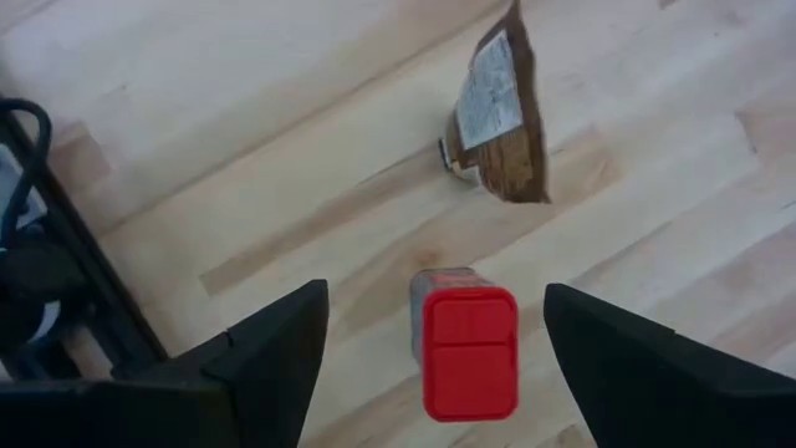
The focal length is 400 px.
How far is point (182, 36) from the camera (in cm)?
25.4
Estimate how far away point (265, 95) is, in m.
0.263
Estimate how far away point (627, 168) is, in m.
0.288
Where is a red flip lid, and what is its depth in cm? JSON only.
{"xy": [470, 375], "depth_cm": 20.0}
